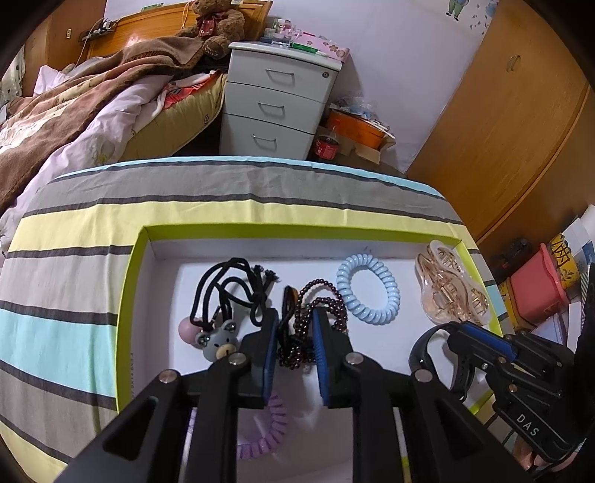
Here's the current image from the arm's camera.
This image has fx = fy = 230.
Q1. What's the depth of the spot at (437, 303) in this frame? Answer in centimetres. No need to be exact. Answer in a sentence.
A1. The distance from the camera to the spot at (437, 303) is 16cm.

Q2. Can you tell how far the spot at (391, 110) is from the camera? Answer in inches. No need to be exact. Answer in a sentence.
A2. Seen from the camera, the spot at (391, 110) lies at a depth of 39in.

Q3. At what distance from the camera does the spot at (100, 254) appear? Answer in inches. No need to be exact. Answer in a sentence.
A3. The spot at (100, 254) lies at roughly 5in from the camera.

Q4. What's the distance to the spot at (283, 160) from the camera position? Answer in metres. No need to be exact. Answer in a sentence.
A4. The distance between the lens and the spot at (283, 160) is 0.23m.

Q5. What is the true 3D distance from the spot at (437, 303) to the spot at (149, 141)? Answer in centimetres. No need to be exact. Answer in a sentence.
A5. The estimated distance from the spot at (149, 141) to the spot at (437, 303) is 70cm.

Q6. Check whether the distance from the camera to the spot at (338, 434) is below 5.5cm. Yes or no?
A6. No

